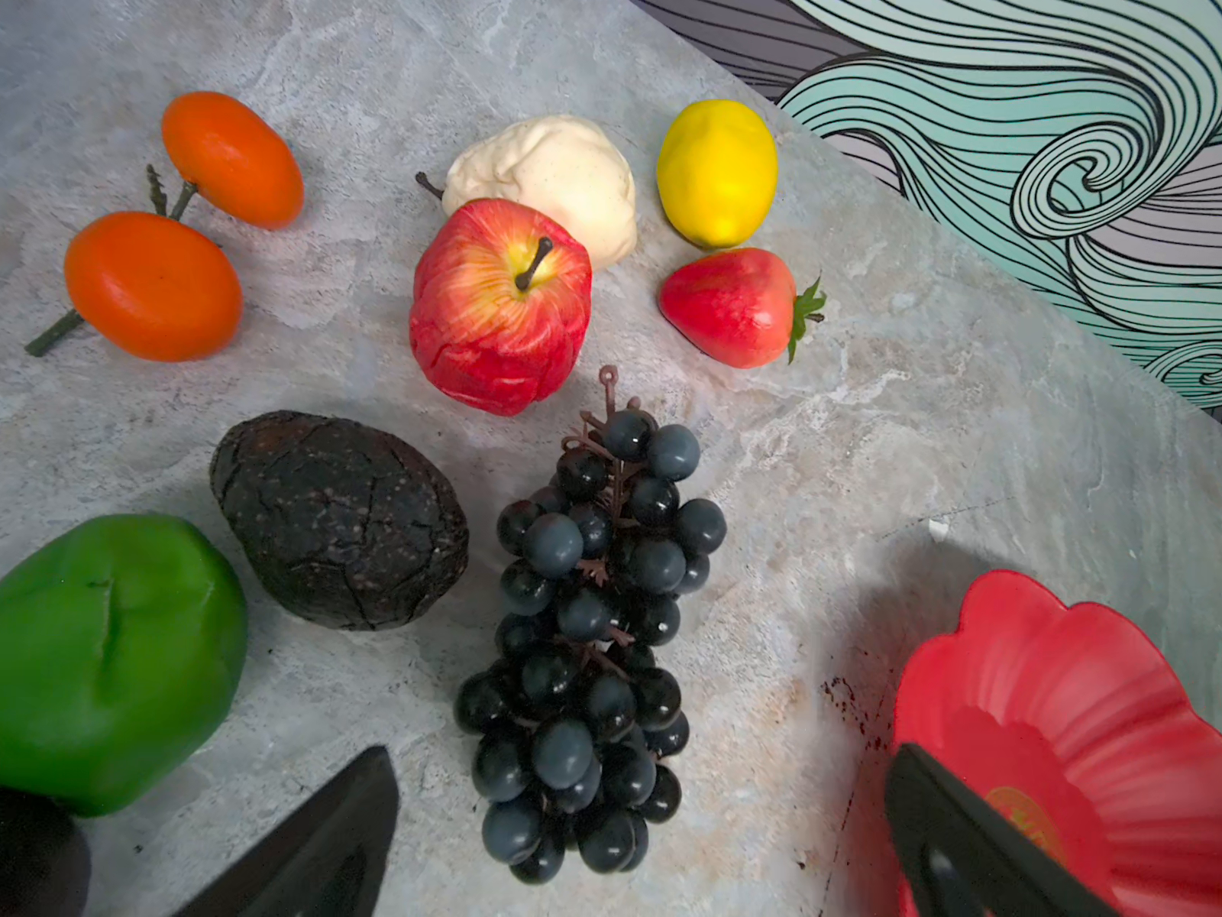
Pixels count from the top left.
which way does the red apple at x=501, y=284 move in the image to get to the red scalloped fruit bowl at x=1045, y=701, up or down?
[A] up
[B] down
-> B
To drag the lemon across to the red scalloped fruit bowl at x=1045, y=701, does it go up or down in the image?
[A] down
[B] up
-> A
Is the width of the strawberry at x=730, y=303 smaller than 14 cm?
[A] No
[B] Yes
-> B
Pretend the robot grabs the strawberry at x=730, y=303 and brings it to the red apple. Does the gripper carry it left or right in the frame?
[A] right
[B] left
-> B
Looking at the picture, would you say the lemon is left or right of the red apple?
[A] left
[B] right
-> B
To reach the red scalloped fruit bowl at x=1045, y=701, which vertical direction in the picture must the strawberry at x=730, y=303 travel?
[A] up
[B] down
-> B
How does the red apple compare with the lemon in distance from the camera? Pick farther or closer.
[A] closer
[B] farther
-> A
